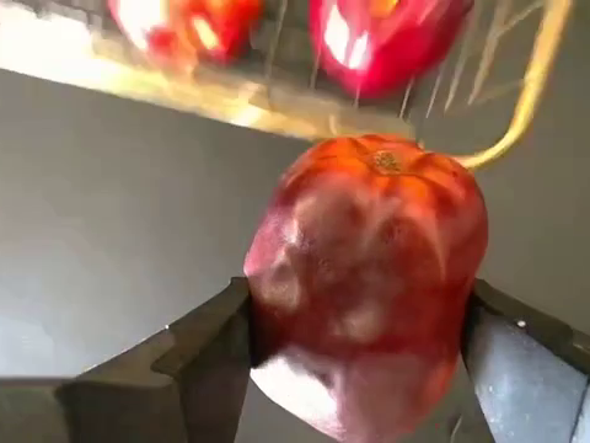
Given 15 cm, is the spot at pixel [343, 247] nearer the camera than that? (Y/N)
Y.
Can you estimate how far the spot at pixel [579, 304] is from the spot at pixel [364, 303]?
Approximately 21.6 cm.
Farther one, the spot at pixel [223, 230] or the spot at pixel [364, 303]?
The spot at pixel [223, 230], by depth.
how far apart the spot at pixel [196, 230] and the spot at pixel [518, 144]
Around 19.8 cm.
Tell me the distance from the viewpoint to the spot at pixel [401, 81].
Roughly 19.2 cm from the viewpoint.
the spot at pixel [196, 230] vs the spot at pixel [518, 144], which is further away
The spot at pixel [196, 230] is farther.
